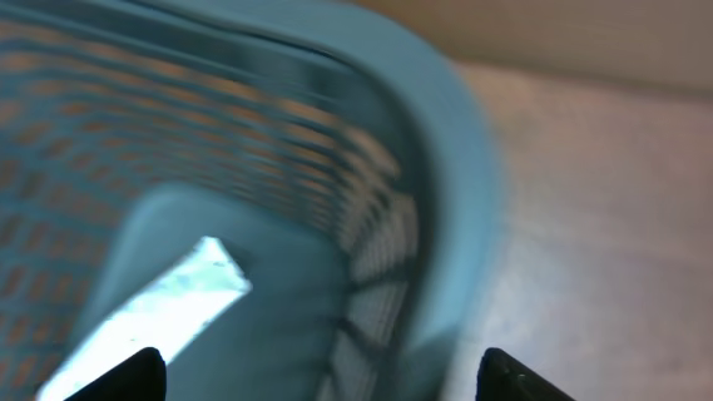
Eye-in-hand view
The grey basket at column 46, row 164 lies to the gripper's left.
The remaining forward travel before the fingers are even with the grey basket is 217 mm.
